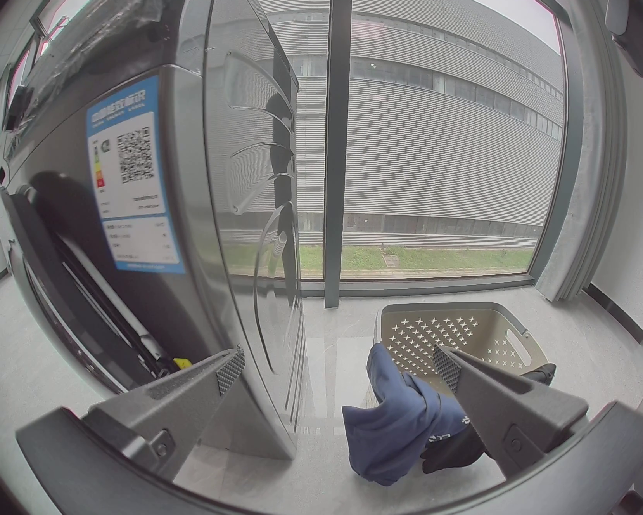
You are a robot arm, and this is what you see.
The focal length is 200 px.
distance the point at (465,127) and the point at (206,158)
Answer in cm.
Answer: 108.3 centimetres
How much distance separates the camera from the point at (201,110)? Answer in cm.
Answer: 9.1 centimetres
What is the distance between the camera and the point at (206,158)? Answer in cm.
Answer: 10.7 centimetres
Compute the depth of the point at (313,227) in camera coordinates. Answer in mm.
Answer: 898 millimetres
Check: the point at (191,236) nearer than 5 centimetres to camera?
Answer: nope
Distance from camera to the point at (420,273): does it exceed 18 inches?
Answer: yep
